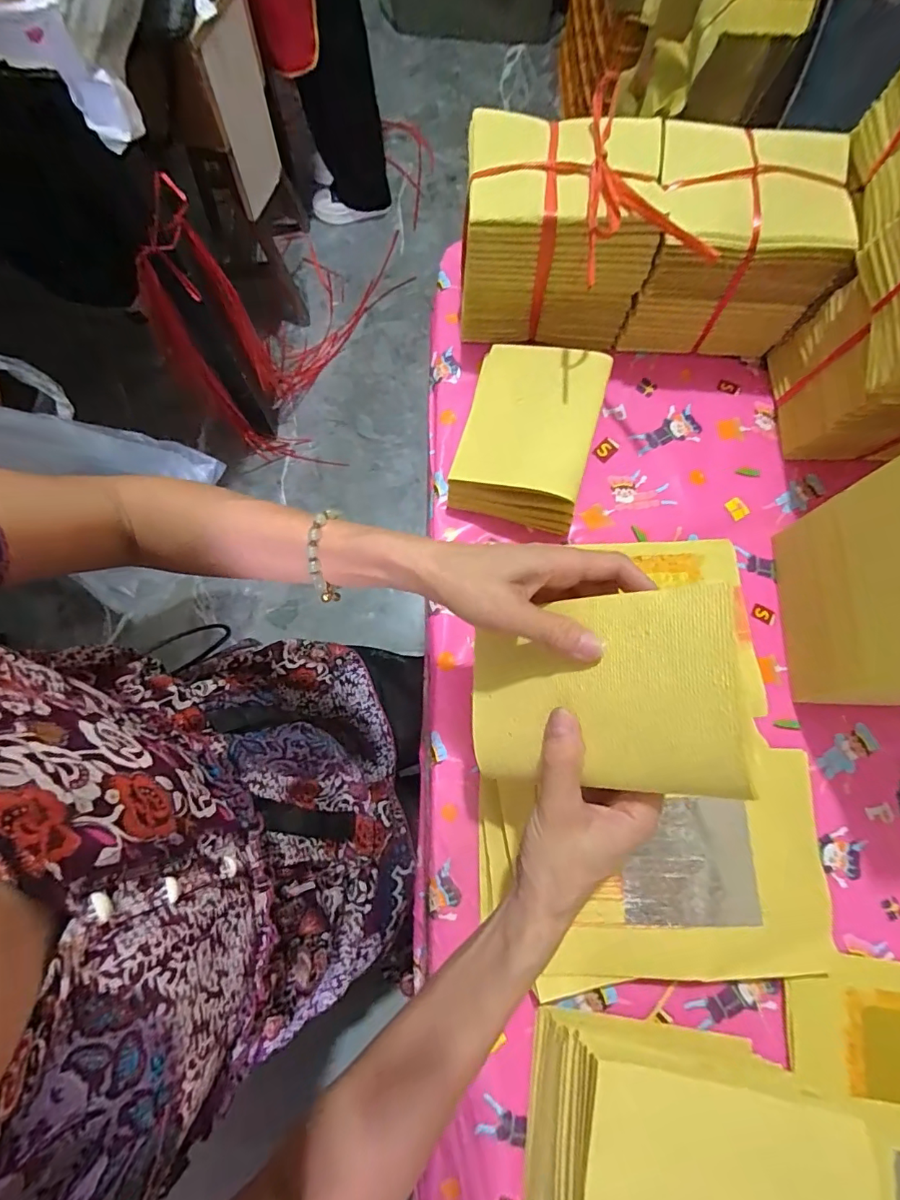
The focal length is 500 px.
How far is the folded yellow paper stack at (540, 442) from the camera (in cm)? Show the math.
Edges: (552, 347), (506, 521)
True size: about 17.2 cm
Apparent size = sqrt((552 - 506)^2 + (521 - 347)^2) = 180 px
Depth = focal length * true size / apparent size = 500 * 17.2 / 180 = 47.8 cm
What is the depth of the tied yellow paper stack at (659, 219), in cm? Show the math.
Edges: (465, 227), (859, 246)
True size: about 37.7 cm
Apparent size = sqrt((859 - 465)^2 + (246 - 227)^2) = 394 px
Depth = focal length * true size / apparent size = 500 * 37.7 / 394 = 47.8 cm
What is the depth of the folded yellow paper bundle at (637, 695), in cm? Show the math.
Edges: (471, 715), (757, 715)
True size: about 16.6 cm
Apparent size = 757 - 471 = 286 px
Depth = focal length * true size / apparent size = 500 * 16.6 / 286 = 29.0 cm
